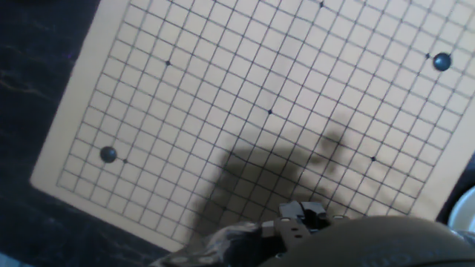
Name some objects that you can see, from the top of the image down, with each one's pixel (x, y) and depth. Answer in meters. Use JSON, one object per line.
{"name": "black go stone", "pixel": [441, 61], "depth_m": 0.398}
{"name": "black go stone", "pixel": [108, 154], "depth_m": 0.433}

